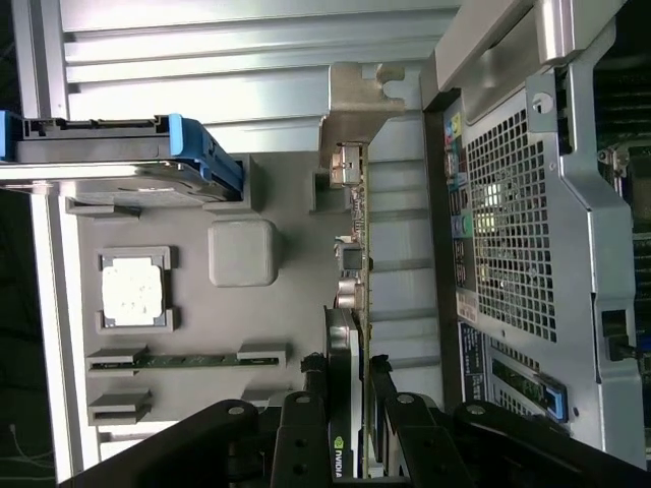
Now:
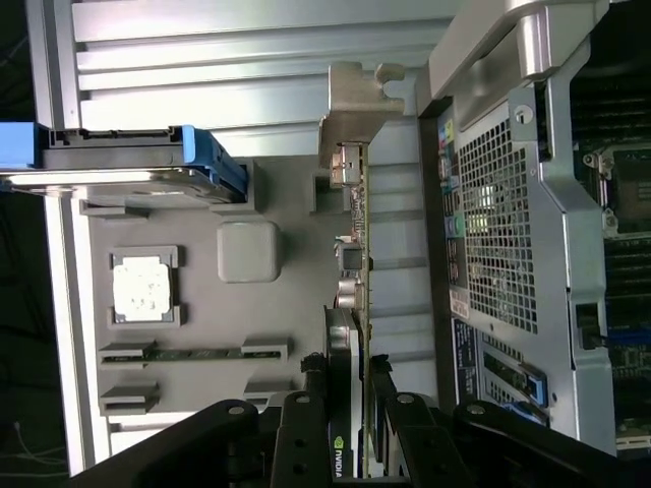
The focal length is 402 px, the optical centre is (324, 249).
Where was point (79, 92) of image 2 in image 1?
[67, 84]
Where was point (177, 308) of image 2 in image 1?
[170, 312]
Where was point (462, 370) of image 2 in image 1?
[469, 377]
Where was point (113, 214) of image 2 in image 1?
[101, 212]
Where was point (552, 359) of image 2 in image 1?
[574, 370]
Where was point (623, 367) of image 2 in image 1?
hidden
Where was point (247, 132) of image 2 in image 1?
[245, 127]
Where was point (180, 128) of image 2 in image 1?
[167, 118]
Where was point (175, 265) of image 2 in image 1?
[167, 267]
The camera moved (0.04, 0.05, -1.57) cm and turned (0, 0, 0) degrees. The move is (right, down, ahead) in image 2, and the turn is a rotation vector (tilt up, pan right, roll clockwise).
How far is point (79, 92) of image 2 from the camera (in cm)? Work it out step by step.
Same point in image 1: (67, 84)
Lens distortion: small
With the camera's turn undone = (67, 84) rotated by (0, 0, 0) degrees = (67, 84)
Shift in x = 67 - 79 = -12 px
Pixels from centre = 67 - 324 = -257 px
Depth = (focal length * move right - pixels from centre * move ahead) / shift = (402 * 0.04 - (-257) * (-1.57)) / (-12) = (16.08 - 403.49) / (-12) = -387.41 / (-12) = 32.3 cm
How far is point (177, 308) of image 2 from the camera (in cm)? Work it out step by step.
Same point in image 1: (170, 312)
Lens distortion: small
With the camera's turn undone = (170, 312) rotated by (0, 0, 0) degrees = (170, 312)
Shift in x = 170 - 177 = -7 px, too small to triangulate
Depth ~ 31.4 cm
